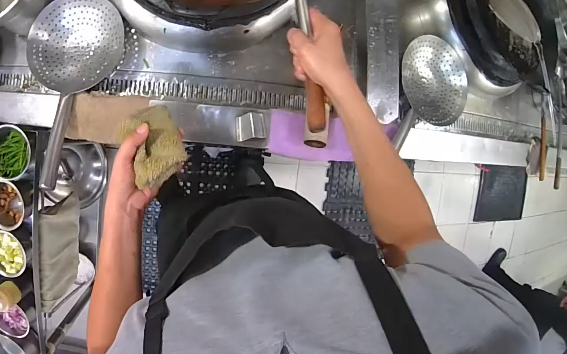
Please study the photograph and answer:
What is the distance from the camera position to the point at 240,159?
140.2cm

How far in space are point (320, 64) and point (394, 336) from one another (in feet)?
1.09

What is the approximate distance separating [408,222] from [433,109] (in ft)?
1.66

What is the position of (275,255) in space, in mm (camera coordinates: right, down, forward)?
(-6, 81, 337)

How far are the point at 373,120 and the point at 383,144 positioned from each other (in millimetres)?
34

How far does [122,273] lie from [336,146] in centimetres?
46.7

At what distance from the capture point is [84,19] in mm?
580

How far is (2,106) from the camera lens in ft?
1.77

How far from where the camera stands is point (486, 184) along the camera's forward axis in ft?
5.31

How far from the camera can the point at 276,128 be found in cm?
67.0

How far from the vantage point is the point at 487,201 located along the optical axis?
163.9 centimetres

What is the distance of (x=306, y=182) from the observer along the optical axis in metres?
1.45

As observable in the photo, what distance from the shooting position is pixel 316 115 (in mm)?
439

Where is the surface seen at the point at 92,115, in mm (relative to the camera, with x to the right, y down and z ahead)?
(-393, -121, 593)

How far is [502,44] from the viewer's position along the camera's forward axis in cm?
70.9

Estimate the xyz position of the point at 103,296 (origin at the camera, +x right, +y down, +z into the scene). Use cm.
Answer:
(-24.2, 18.0, 39.8)
